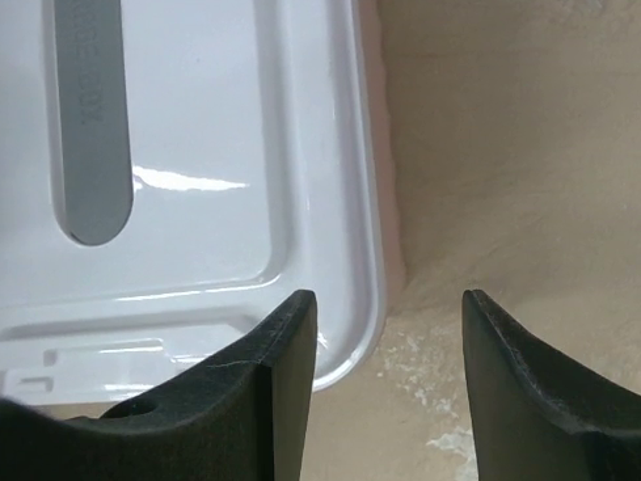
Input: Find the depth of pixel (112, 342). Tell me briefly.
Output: Pixel (112, 342) appears at a camera distance of 22.6 centimeters.
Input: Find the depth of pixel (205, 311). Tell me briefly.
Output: Pixel (205, 311) appears at a camera distance of 21.1 centimeters.
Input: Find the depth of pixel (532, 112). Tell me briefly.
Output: Pixel (532, 112) appears at a camera distance of 31.6 centimeters.
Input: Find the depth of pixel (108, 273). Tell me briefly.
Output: Pixel (108, 273) appears at a camera distance of 22.6 centimeters.
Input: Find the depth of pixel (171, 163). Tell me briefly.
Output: Pixel (171, 163) appears at a camera distance of 21.8 centimeters.
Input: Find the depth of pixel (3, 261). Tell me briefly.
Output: Pixel (3, 261) appears at a camera distance of 24.6 centimeters.
